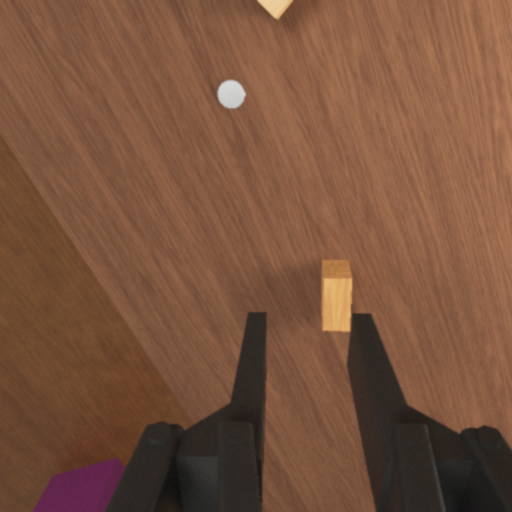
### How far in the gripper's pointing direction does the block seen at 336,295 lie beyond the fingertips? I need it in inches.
Roughly 11.5 inches.

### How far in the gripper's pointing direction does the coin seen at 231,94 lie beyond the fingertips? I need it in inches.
Roughly 13.7 inches.

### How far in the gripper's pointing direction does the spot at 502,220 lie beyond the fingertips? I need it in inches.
Roughly 13.0 inches.

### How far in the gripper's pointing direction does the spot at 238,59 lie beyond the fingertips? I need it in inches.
Roughly 13.8 inches.

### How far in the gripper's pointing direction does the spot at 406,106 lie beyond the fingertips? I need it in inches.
Roughly 13.4 inches.

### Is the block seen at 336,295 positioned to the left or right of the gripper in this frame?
For the block seen at 336,295, it's right.

